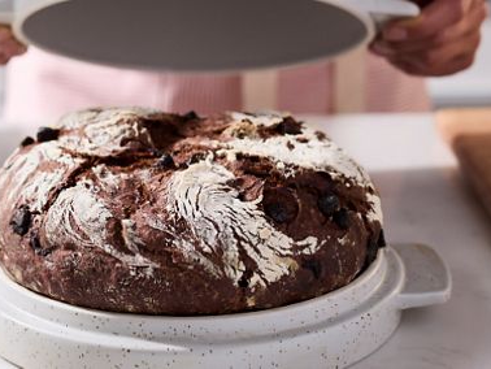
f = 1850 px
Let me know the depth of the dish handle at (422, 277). 1010 millimeters.
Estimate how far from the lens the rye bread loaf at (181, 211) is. 930 millimeters.
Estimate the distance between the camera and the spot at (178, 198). 935 millimeters.
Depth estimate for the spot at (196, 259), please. 924 millimeters.
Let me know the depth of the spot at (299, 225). 941 millimeters.
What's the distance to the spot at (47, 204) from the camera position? 956 millimeters.
